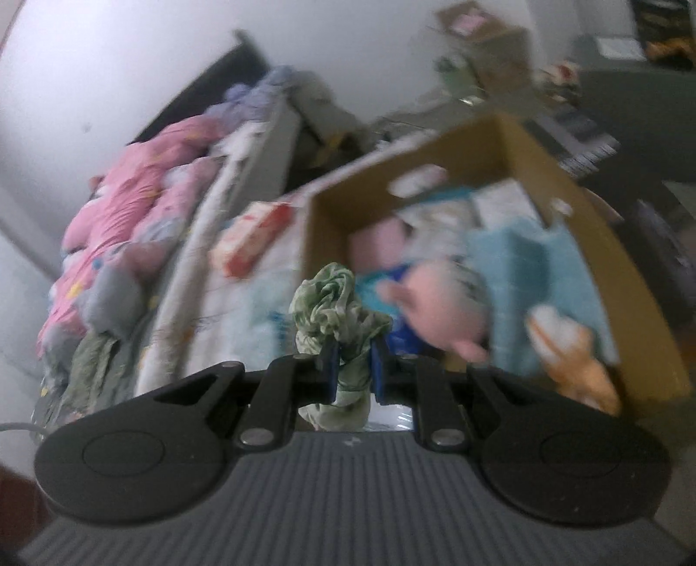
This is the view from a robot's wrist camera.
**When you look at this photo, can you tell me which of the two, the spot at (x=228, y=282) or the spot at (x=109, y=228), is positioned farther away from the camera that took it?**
spot at (x=109, y=228)

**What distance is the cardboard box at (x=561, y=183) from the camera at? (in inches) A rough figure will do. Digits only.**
10

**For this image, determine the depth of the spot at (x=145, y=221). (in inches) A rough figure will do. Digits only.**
44

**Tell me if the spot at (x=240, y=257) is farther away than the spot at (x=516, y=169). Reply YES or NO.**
YES

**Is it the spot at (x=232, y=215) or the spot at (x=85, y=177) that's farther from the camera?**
spot at (x=85, y=177)

